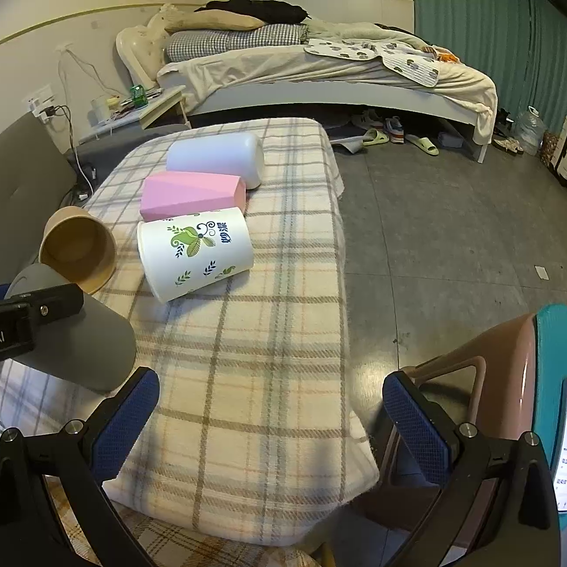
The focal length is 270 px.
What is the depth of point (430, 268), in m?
0.817
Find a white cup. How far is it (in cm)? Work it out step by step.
Position in the image: (186, 253)
Edge pixels: (142, 265), (249, 235)
Size in the image = √((249 − 142)² + (265 − 235)²) = 111 px
Physical size ≈ 8.1 cm
Distance from the camera = focal length × physical size ÷ size in the image = 270 × 8.1 ÷ 111 = 19.7 cm
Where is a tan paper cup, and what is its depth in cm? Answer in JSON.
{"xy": [76, 247], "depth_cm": 26.9}
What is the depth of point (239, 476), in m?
0.143
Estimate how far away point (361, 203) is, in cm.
103.4
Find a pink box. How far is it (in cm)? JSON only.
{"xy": [169, 193], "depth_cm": 23.2}
